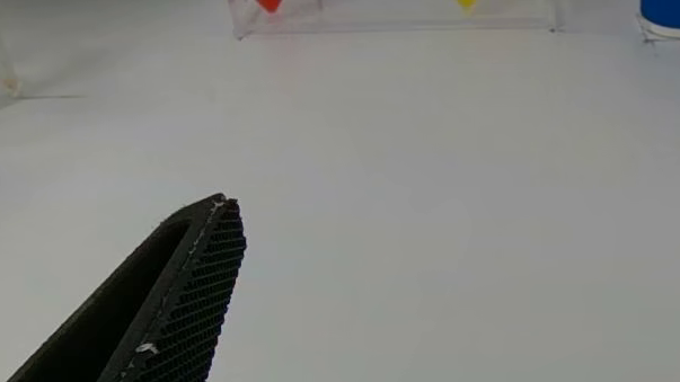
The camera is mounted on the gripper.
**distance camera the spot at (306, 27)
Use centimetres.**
56.6 centimetres

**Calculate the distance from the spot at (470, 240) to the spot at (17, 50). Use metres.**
0.403 metres

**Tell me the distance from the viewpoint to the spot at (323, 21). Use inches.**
22.4 inches

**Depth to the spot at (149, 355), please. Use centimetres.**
9.2 centimetres

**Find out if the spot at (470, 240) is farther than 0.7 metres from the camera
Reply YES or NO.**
NO

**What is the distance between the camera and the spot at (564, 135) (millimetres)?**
405 millimetres

